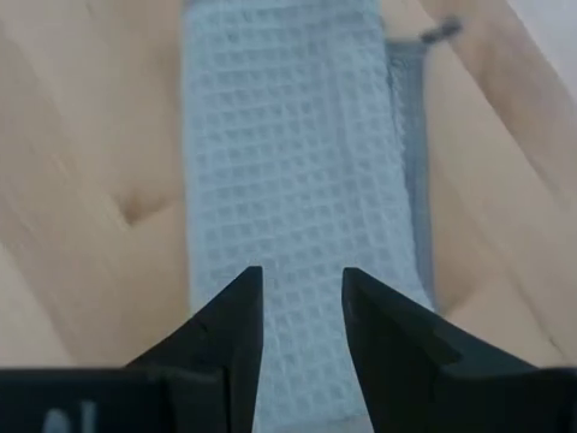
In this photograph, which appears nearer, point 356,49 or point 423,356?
point 423,356

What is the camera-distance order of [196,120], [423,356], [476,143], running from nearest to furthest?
[423,356] < [196,120] < [476,143]

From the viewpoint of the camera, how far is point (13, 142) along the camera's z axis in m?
0.16

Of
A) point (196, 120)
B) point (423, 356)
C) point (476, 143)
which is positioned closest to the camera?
point (423, 356)

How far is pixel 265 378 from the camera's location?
14.9cm

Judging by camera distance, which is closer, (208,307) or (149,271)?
(208,307)

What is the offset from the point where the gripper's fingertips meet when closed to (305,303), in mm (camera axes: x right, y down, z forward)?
(0, 18, 53)

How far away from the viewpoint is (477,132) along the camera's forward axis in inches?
7.99

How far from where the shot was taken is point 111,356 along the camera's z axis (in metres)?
0.16

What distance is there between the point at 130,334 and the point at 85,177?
7.1 centimetres

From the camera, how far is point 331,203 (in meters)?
0.17

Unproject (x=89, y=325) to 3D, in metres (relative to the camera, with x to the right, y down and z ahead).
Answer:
(-0.083, 0.045, 0.159)

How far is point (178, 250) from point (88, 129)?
0.221 ft

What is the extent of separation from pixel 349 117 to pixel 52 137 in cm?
12.9

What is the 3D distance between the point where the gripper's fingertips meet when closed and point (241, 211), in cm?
5.9

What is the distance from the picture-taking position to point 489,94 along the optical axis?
0.681 ft

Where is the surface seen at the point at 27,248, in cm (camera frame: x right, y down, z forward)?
(-11.0, 1.3, 15.8)

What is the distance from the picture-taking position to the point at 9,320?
0.504 ft

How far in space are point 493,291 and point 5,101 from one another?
24.1 centimetres

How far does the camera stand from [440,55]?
0.673ft

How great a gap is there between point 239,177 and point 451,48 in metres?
0.14

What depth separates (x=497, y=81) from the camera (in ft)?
0.69

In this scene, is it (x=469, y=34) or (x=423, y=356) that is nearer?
(x=423, y=356)

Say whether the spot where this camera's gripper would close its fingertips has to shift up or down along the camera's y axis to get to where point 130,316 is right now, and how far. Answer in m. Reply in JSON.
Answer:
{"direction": "down", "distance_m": 0.024}

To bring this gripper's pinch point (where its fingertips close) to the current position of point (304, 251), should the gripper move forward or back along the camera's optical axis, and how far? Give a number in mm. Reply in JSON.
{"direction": "forward", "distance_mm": 56}

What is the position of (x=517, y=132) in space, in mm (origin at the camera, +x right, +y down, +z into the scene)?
(120, -44, 207)

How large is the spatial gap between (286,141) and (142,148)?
2.56 inches
